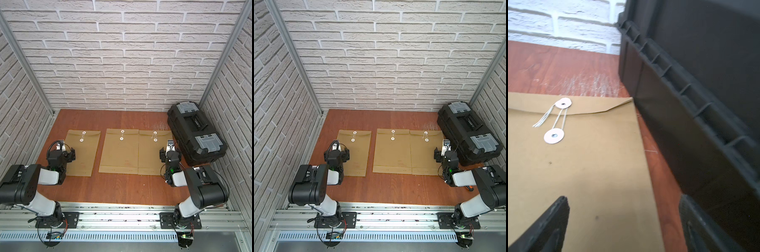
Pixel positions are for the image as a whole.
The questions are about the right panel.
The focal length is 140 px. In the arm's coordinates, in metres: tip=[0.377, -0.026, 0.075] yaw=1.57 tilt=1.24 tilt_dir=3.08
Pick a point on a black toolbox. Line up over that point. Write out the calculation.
Black toolbox: pixel (735, 87)
Going straight down, the gripper lands at: (615, 223)
Gap right in the picture: about 0.068 m
Gap up in the picture: about 0.058 m
Picture right, in the arm's axes = (cos(yaw), sin(yaw)) = (cos(1.57), sin(1.57)) = (0.001, 1.000)
Picture up, in the arm's axes = (-sin(yaw), cos(yaw)) = (-1.000, 0.001)
Move = gap right * picture right + gap up * picture up = 0.068 * (0.001, 1.000) + 0.058 * (-1.000, 0.001) = (-0.058, 0.068) m
Target = tip + move = (0.377, -0.026) + (-0.058, 0.068) = (0.319, 0.042) m
Length of the move = sqrt((-0.058)^2 + 0.068^2) = 0.089 m
Lined up to begin with (within 0.02 m)? 0.089 >= 0.02, so no
